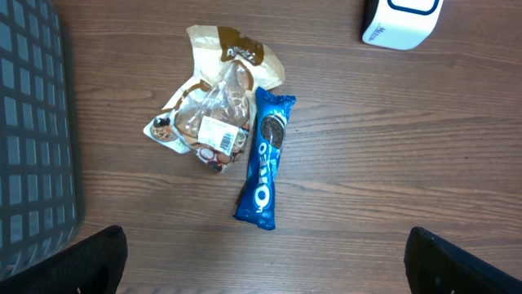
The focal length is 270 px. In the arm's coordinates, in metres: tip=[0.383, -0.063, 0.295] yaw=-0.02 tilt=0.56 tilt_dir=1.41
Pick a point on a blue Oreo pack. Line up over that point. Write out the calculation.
Blue Oreo pack: pixel (256, 207)
Going straight down, the gripper lands at: (242, 189)
Offset right in the image ≈ 0.018 m
Offset up in the image ≈ -0.023 m
Image right, in the arm's axes = (cos(yaw), sin(yaw)) = (cos(-0.02), sin(-0.02)) = (1.000, -0.020)
Image up, in the arm's axes = (-sin(yaw), cos(yaw)) = (0.020, 1.000)
Move = offset right × image right + offset up × image up = 0.018 × (1.000, -0.020) + (-0.023) × (0.020, 1.000) = (0.018, -0.023) m
New position = tip + move = (0.383, -0.063) + (0.018, -0.023) = (0.401, -0.086) m
Length of the move = √(0.018² + (-0.023)²) = 0.029 m
Lined up before the move (within 0.02 m)? 0.029 ≥ 0.02, so no
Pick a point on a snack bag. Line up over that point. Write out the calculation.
Snack bag: pixel (238, 65)
Going straight down, the gripper lands at: (242, 189)
Offset right in the image ≈ -0.009 m
Offset up in the image ≈ 0.172 m
Image right, in the arm's axes = (cos(yaw), sin(yaw)) = (cos(-0.02), sin(-0.02)) = (1.000, -0.020)
Image up, in the arm's axes = (-sin(yaw), cos(yaw)) = (0.020, 1.000)
Move = offset right × image right + offset up × image up = -0.009 × (1.000, -0.020) + 0.172 × (0.020, 1.000) = (-0.006, 0.172) m
New position = tip + move = (0.383, -0.063) + (-0.006, 0.172) = (0.377, 0.109) m
Length of the move = √((-0.006)² + 0.172²) = 0.172 m
Lined up before the move (within 0.02 m)? 0.172 ≥ 0.02, so no
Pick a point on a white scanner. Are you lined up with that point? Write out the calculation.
White scanner: pixel (401, 20)
Going straight down, the gripper lands at: (242, 189)
Offset right in the image ≈ 0.216 m
Offset up in the image ≈ 0.240 m
Image right, in the arm's axes = (cos(yaw), sin(yaw)) = (cos(-0.02), sin(-0.02)) = (1.000, -0.020)
Image up, in the arm's axes = (-sin(yaw), cos(yaw)) = (0.020, 1.000)
Move = offset right × image right + offset up × image up = 0.216 × (1.000, -0.020) + 0.240 × (0.020, 1.000) = (0.221, 0.236) m
New position = tip + move = (0.383, -0.063) + (0.221, 0.236) = (0.604, 0.173) m
Length of the move = √(0.221² + 0.236²) = 0.323 m
Lined up (within 0.02 m)? 0.323 ≥ 0.02, so no
